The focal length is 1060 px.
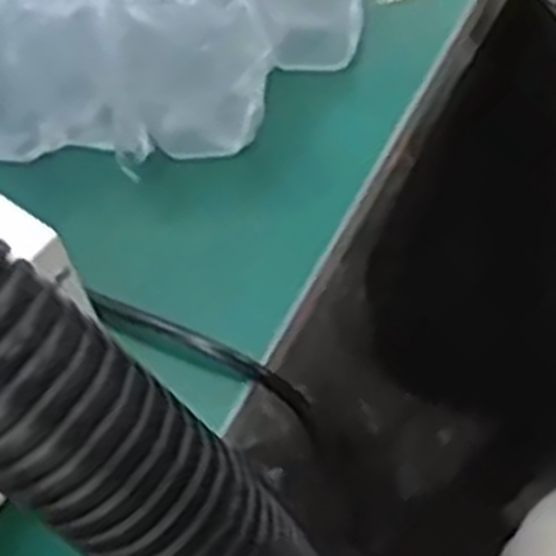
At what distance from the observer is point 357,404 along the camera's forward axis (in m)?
1.15

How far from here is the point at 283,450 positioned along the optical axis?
109.0 centimetres

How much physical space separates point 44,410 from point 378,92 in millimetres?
395

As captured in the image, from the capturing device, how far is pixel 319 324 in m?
1.17

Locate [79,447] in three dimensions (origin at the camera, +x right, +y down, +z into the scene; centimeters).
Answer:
(-3.0, 2.5, 16.3)

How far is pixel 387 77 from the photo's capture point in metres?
0.53

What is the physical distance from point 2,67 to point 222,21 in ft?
0.35

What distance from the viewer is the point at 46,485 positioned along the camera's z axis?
0.16 metres

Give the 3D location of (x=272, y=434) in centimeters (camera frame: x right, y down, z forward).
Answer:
(-0.4, 16.0, 110.2)

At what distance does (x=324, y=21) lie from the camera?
51.3 centimetres

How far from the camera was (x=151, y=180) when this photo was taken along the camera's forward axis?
1.648 feet

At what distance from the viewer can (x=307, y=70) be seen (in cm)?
52.1

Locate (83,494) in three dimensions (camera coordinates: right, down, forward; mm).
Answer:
(-29, 32, 164)

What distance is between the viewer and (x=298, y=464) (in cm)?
107.8
